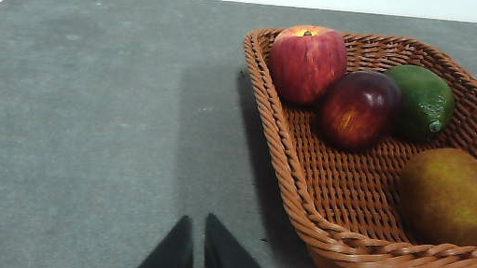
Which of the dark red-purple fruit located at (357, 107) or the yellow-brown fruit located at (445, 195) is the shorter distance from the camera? the yellow-brown fruit
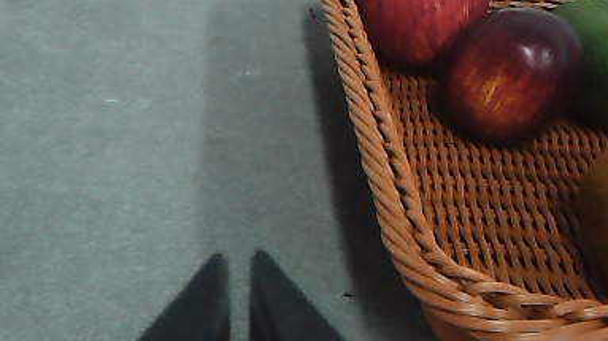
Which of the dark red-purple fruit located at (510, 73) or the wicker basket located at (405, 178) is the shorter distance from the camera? the wicker basket
